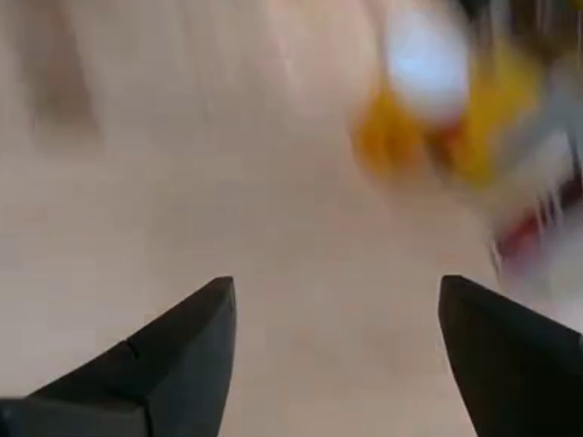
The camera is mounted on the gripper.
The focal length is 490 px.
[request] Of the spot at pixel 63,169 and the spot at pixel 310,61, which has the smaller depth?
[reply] The spot at pixel 63,169.
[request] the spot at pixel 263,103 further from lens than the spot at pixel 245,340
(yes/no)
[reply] Yes.
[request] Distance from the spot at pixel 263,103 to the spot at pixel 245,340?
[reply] 0.184 m.
